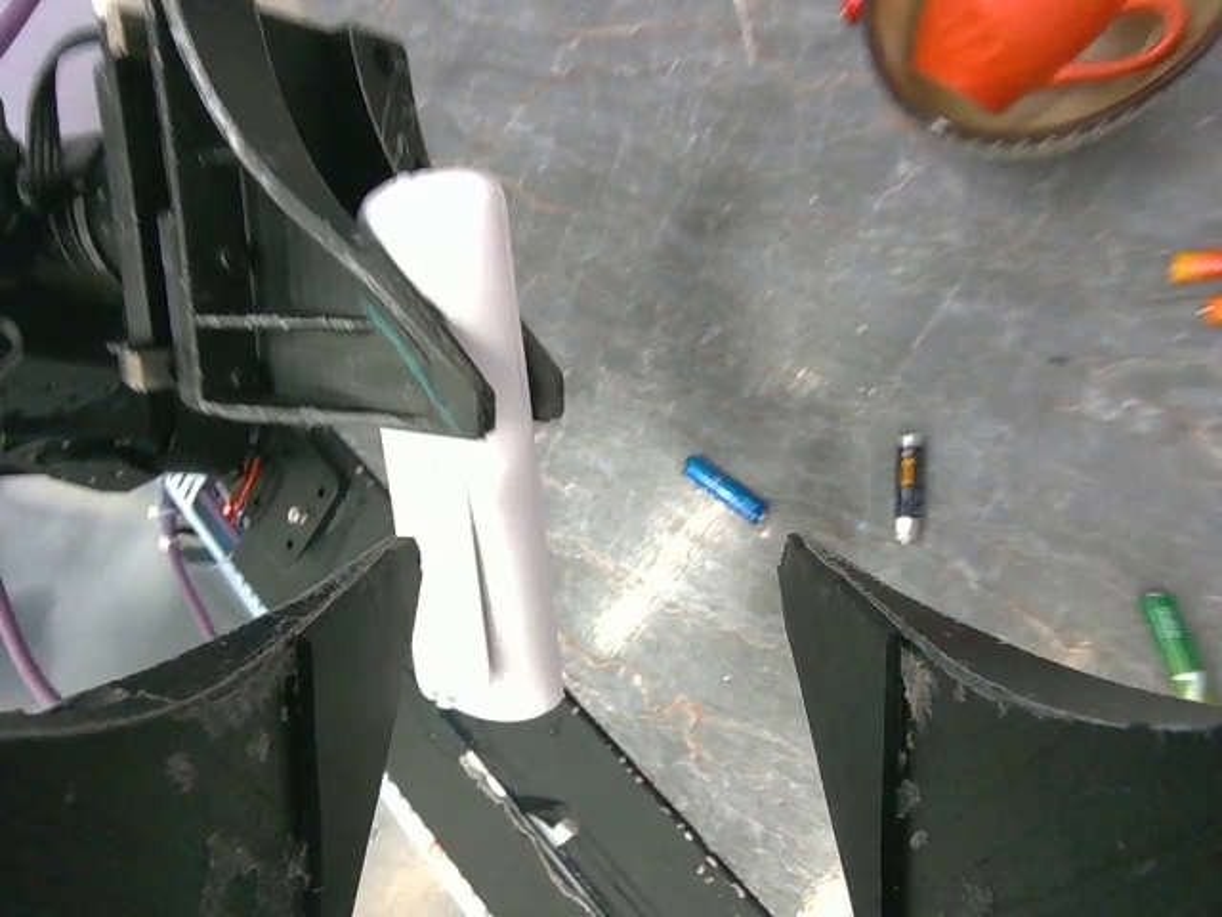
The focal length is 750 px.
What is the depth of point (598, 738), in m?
0.36
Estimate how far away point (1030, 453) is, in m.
0.28
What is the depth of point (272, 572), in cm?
46.6
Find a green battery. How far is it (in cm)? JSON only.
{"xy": [1173, 639], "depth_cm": 25.3}
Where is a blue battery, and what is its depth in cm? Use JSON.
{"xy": [732, 491], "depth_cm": 32.7}
